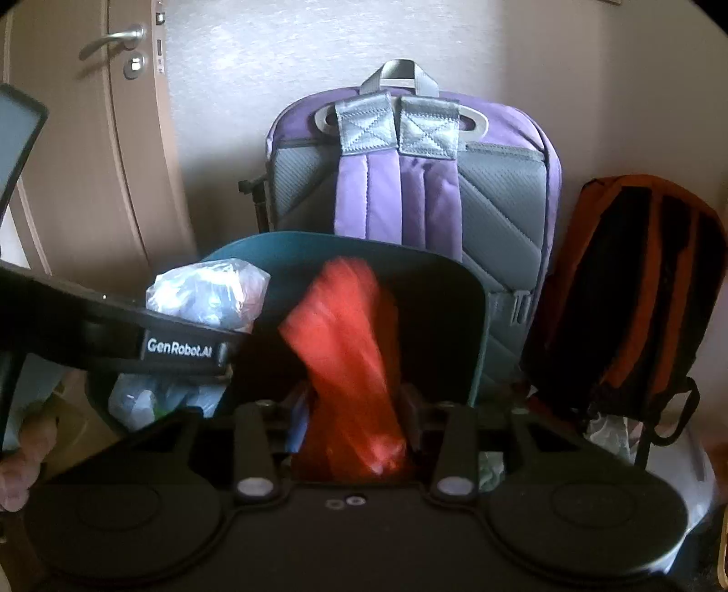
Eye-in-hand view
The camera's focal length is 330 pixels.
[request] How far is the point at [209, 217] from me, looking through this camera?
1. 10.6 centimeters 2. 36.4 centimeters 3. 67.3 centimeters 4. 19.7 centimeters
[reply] 3. 67.3 centimeters
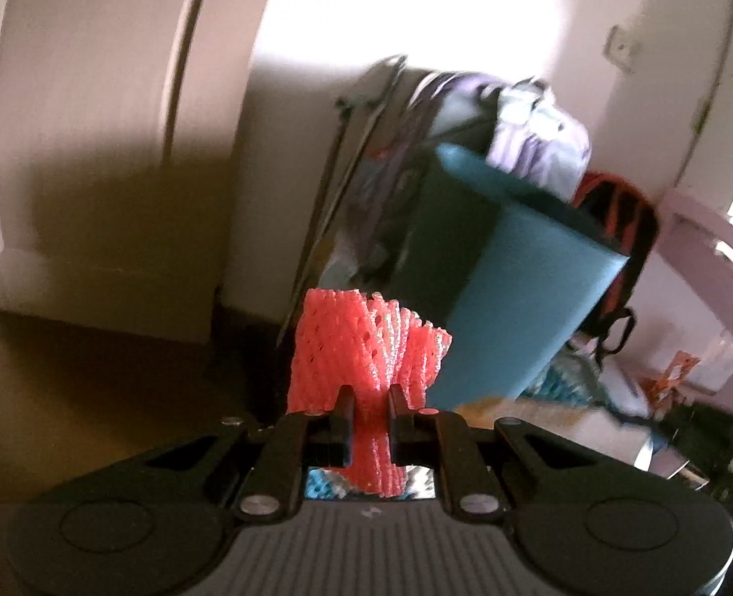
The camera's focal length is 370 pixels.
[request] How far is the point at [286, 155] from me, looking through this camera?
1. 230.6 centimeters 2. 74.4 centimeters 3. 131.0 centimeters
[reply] 2. 74.4 centimeters
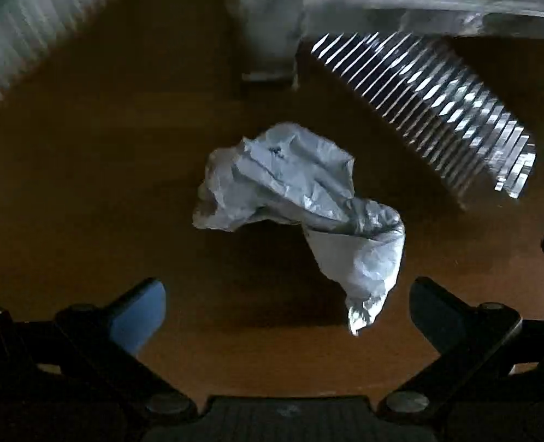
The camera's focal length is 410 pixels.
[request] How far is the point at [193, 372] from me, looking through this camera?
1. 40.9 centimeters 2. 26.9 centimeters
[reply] 2. 26.9 centimeters
